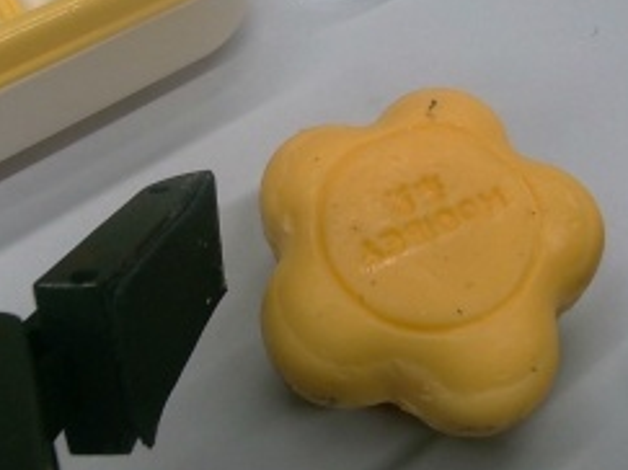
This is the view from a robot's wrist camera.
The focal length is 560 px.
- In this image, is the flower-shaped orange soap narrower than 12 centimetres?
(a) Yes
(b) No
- a
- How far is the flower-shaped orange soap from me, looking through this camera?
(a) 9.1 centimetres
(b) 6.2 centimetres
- a
